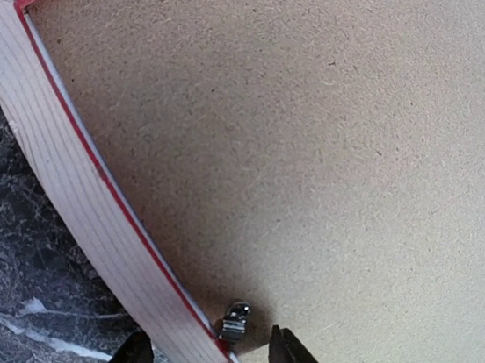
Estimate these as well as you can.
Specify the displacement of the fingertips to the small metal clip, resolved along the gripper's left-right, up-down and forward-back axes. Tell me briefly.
Move the gripper 0.7 cm to the right, 0.5 cm up and 0.4 cm forward.
